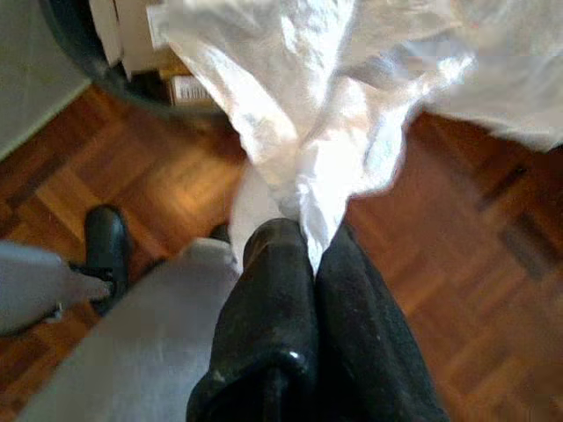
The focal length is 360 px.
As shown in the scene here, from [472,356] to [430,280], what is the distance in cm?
17.6

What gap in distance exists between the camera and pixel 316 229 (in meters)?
0.071

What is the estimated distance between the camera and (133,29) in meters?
0.418

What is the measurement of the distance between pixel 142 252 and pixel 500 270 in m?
0.684

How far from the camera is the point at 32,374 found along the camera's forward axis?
0.666 m

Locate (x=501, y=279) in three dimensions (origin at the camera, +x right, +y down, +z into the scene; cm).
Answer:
(43.5, 14.0, 68.0)

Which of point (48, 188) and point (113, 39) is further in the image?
point (48, 188)

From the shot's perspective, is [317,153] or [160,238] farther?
[160,238]

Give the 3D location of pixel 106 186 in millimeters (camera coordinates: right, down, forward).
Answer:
(-311, -37, 642)

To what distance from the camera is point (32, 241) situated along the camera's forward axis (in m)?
0.645

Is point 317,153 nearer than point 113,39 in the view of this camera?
Yes

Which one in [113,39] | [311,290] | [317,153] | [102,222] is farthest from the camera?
[102,222]

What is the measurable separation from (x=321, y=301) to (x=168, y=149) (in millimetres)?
625

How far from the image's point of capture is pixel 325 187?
7.7 centimetres

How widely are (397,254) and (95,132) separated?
59.4cm

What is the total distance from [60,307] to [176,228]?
26.6cm

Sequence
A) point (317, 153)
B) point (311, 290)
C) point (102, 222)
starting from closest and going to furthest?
1. point (311, 290)
2. point (317, 153)
3. point (102, 222)

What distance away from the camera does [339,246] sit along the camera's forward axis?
0.230 ft

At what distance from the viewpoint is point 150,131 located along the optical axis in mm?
636

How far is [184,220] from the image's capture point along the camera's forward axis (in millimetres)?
651

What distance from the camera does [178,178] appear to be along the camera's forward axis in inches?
25.34

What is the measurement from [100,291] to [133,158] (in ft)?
0.808

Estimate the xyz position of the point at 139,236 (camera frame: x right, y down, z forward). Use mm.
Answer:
(-256, 54, 653)
